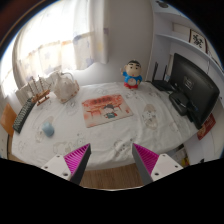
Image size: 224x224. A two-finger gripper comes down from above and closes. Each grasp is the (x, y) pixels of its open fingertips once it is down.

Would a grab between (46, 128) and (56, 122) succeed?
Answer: No

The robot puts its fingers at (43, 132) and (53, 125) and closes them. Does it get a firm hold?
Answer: Yes

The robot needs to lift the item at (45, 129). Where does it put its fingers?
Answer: [[44, 135], [53, 124]]

